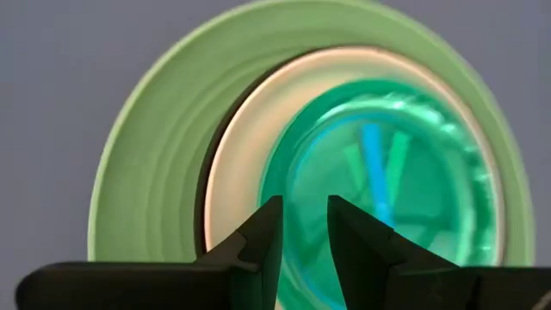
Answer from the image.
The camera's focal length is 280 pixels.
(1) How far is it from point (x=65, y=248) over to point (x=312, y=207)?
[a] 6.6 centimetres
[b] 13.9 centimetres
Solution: [b]
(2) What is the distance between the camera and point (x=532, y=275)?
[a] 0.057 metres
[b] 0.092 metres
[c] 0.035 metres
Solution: [c]
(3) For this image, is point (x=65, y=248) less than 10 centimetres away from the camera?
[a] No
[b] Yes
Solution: [a]
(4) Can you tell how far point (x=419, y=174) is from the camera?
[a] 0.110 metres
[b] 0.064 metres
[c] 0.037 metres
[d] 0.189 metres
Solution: [d]
